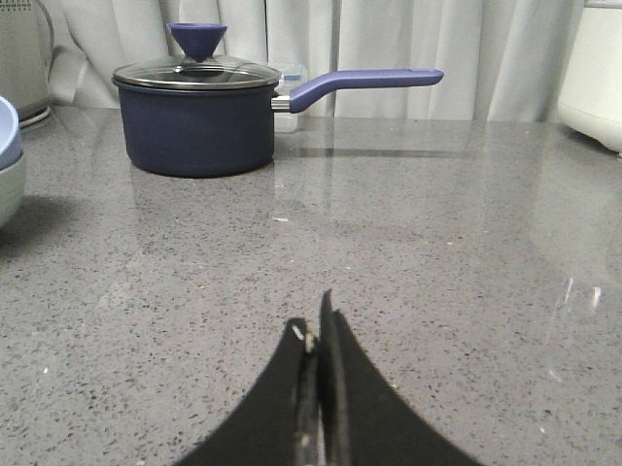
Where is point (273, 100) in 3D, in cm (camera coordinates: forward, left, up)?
(48.8, 4.2, 12.5)

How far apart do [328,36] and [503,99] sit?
0.278m

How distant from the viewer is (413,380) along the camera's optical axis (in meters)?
0.224

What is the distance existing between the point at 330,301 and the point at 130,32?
23.65 inches

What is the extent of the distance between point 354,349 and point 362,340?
16.0 cm

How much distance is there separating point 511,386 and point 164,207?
0.977ft

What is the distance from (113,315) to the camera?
0.266 meters

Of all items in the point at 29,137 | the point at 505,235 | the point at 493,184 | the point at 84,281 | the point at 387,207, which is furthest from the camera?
the point at 29,137

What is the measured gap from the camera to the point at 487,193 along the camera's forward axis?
17.58 inches

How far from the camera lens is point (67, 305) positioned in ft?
0.900

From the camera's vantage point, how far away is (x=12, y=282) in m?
0.295

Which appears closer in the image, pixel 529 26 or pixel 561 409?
pixel 561 409

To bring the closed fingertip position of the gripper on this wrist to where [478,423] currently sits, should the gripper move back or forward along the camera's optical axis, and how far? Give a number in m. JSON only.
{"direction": "forward", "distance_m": 0.084}

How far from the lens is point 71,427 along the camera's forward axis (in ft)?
0.648

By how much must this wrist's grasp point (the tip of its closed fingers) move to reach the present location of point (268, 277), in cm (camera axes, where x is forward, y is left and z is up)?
(18.7, 3.0, -0.3)

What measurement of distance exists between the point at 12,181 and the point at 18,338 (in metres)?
0.120

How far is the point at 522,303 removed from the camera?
28.3 centimetres

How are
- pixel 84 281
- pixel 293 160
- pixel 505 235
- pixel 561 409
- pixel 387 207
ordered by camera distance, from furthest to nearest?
pixel 293 160 > pixel 387 207 > pixel 505 235 > pixel 84 281 > pixel 561 409

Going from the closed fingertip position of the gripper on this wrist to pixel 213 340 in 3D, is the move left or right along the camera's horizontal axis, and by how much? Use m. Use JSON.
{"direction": "left", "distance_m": 0.053}

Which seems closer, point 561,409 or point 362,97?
point 561,409

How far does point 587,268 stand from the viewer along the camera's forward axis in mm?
321

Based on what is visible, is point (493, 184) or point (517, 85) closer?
point (493, 184)

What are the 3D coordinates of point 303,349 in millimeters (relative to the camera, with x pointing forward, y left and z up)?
(95, 2, -25)

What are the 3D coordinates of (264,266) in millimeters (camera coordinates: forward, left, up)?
(316, 33, -29)

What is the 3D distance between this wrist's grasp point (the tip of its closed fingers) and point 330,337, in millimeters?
19

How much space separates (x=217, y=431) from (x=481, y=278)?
0.874 feet

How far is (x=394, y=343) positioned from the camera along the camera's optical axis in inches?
9.71
